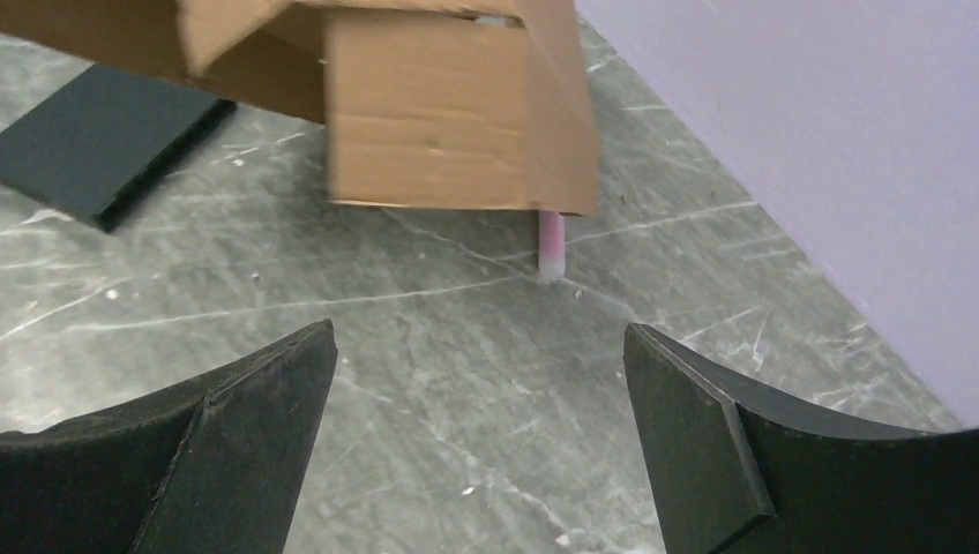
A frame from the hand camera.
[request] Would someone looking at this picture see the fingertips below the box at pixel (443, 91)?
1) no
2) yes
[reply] 2) yes
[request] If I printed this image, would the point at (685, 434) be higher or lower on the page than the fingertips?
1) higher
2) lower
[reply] 2) lower
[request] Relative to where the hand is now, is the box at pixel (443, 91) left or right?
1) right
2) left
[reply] 2) left
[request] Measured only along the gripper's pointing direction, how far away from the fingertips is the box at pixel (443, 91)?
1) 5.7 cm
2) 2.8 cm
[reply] 1) 5.7 cm
